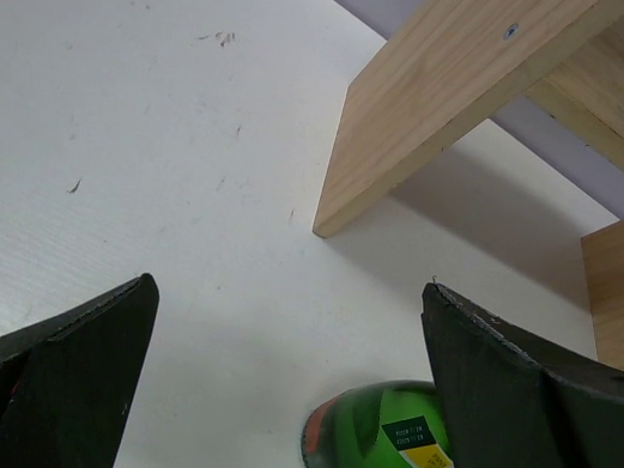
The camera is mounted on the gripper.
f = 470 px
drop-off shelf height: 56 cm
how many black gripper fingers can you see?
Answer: Two fingers
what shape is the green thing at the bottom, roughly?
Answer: It looks rounded, with curved edges.
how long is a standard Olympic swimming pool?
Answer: 50 metres
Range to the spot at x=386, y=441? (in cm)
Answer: ~24.8cm.
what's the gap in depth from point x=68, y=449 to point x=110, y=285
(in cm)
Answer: ~20.3cm.
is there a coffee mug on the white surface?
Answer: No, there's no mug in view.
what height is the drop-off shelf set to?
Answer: The drop-off shelf height is 56 cm.
